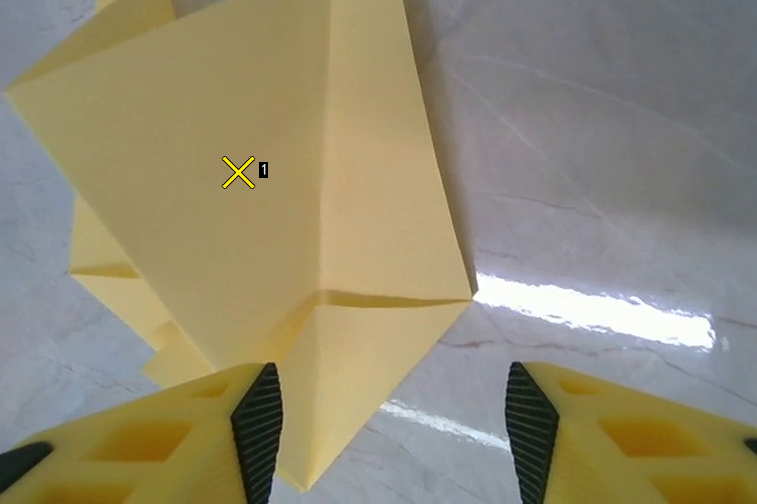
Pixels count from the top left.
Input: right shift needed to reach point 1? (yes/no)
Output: No.
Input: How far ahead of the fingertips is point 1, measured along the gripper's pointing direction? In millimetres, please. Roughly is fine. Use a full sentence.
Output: The approach-axis offset between the TCP and point 1 is 53 millimetres.
